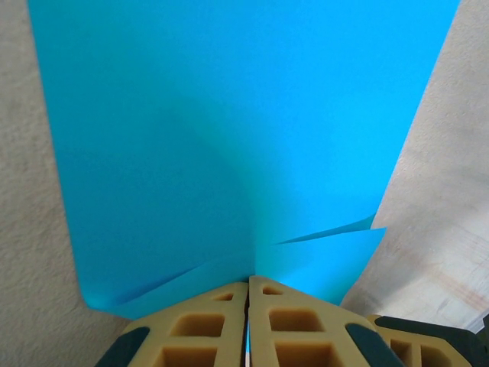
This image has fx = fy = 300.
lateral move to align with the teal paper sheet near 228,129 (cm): left 0.4
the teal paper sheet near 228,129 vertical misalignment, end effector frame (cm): up 5.4
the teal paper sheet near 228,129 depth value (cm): 6.4
